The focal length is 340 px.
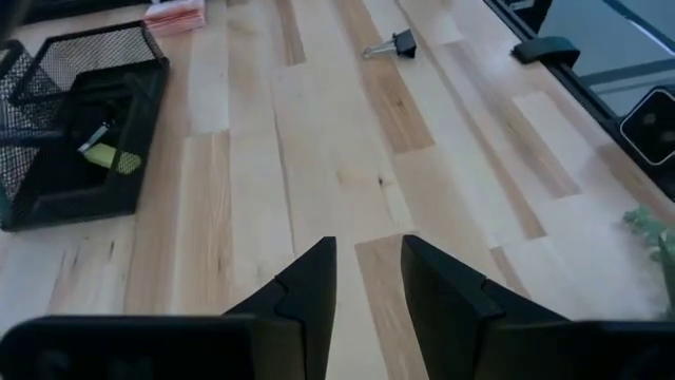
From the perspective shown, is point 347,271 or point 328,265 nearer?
point 328,265

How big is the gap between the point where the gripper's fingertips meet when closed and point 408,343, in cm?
12.5

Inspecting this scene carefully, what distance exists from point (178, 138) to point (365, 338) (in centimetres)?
24.8

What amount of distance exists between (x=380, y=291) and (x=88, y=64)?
40.1 cm

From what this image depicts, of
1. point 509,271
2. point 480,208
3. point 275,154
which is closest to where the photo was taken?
point 509,271

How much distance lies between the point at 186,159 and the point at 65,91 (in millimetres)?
178

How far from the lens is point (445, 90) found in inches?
13.18

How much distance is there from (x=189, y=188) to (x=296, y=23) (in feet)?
0.855

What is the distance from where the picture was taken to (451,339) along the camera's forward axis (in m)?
0.070

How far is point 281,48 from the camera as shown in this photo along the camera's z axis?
0.398 m

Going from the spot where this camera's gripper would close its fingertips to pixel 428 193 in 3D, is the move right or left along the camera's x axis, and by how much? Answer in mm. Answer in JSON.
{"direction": "right", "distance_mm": 59}

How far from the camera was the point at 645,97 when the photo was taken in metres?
0.252

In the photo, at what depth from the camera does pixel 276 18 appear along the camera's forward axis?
43.7 cm

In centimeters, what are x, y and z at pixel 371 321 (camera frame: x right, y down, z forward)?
(2.0, 8.1, 21.6)

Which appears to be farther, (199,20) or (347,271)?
(199,20)

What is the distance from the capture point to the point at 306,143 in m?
0.308

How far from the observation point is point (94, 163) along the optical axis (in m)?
0.283

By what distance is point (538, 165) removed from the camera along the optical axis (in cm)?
27.5

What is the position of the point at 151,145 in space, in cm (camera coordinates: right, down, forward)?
(-17.9, -4.6, 32.2)

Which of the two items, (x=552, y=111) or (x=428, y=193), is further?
(x=552, y=111)

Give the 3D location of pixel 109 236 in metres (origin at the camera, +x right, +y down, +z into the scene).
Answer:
(-0.182, 0.034, 0.267)

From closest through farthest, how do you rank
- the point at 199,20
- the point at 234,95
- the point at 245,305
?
the point at 245,305, the point at 234,95, the point at 199,20

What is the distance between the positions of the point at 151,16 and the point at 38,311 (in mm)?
362

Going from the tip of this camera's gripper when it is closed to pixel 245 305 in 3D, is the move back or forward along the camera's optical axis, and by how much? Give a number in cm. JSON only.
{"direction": "back", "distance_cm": 4.5}

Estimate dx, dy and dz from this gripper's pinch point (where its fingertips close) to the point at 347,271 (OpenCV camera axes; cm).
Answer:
(-0.5, 3.5, 12.6)

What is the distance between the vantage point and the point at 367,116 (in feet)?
1.054

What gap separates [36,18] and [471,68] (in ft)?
1.947
